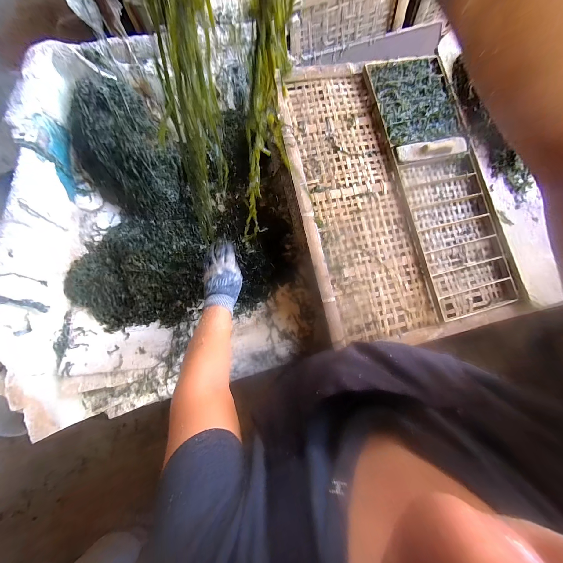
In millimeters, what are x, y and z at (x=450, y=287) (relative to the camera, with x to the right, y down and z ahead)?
(451, 15, 649)

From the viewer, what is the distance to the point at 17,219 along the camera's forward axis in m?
0.569

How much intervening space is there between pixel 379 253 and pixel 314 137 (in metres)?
0.362

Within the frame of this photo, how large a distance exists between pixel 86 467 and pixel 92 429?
0.184 metres

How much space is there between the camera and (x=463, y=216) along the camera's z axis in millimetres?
685

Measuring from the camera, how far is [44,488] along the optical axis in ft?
4.318

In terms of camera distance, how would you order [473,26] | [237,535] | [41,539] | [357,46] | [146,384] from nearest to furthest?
1. [473,26]
2. [237,535]
3. [146,384]
4. [357,46]
5. [41,539]

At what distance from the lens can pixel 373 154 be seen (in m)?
0.668

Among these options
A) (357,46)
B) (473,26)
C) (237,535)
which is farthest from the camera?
(357,46)

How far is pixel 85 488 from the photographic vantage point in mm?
1287

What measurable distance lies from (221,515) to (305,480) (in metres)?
0.073

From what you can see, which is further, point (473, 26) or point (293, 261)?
point (293, 261)

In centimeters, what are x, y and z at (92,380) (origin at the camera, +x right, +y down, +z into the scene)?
(-47.3, 24.7, 60.6)

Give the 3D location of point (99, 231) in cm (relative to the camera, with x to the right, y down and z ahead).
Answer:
(-60.0, -16.5, 79.8)

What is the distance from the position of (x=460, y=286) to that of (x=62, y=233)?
1.129m

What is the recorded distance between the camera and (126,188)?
77.6 centimetres

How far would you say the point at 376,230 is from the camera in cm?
64.0

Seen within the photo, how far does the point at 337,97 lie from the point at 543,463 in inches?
32.95

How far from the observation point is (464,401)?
218mm

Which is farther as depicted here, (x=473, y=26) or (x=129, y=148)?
(x=129, y=148)

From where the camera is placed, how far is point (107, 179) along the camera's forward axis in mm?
779

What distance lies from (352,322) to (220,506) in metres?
0.476

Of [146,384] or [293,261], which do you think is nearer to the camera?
[146,384]
